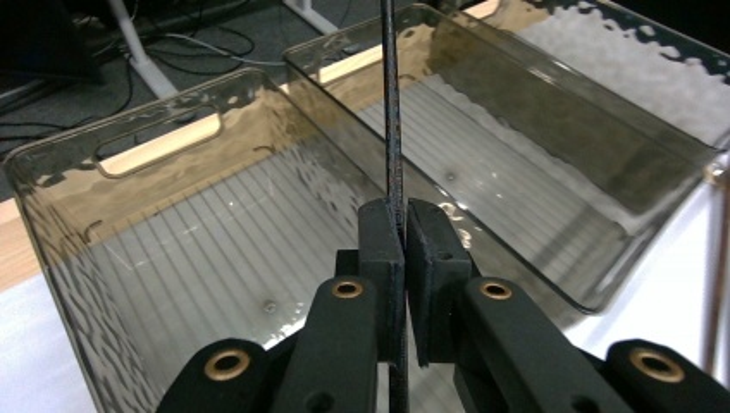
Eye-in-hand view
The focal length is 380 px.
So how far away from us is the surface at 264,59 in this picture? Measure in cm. 142.3cm
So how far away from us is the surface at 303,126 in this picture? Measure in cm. 24.7cm
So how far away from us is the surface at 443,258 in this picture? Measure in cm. 7.9cm
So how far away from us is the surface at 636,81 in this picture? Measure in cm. 38.6cm
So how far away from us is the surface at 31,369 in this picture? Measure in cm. 20.8cm
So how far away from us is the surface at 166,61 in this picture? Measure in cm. 138.1cm
